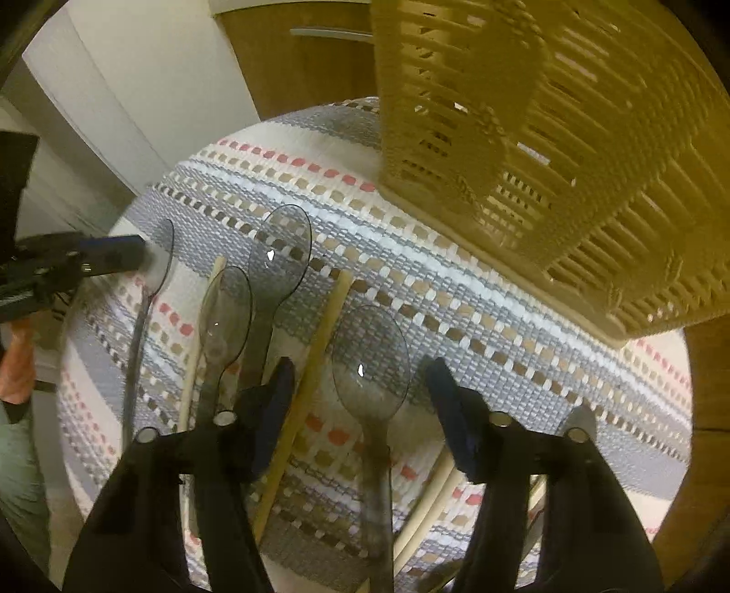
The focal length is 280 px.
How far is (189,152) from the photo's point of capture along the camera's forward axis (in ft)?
1.021

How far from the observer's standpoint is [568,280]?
0.325 feet

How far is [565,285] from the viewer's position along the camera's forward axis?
0.103m

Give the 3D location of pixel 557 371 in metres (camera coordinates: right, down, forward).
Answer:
(0.089, 0.034, 0.104)

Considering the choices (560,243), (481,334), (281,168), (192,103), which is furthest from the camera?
(192,103)

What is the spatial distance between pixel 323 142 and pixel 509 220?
0.109m

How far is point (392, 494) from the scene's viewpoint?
0.098m

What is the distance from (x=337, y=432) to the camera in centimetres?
10.7

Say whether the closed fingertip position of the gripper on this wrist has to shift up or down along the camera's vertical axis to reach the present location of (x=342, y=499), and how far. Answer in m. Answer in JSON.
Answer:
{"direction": "down", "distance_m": 0.051}

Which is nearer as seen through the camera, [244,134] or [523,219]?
[523,219]

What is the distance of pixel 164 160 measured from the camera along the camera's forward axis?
0.914ft

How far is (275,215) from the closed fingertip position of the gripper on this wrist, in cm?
9.0

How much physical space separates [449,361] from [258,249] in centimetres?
10.1

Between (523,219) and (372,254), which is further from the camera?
(372,254)

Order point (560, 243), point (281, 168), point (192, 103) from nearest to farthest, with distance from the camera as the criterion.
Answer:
point (560, 243) < point (281, 168) < point (192, 103)

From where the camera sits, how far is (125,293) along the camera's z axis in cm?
12.7

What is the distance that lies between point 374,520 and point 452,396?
0.070m

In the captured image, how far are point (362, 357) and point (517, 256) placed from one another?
0.082 meters

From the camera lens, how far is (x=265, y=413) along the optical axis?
0.078 metres

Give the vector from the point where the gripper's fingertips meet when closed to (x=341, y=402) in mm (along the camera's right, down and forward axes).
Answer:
(-10, 7, -20)

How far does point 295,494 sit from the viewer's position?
99 mm

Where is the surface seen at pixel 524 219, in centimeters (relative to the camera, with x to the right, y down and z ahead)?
(6.3, -3.0, 9.4)

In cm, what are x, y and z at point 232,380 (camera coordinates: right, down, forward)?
(-6.0, 3.8, 11.3)

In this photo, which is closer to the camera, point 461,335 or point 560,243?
point 560,243

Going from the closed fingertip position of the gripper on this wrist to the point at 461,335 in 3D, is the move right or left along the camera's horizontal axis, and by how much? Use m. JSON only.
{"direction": "right", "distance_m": 0.040}

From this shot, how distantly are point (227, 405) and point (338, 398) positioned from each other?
52 millimetres

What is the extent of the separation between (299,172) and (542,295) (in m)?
0.139
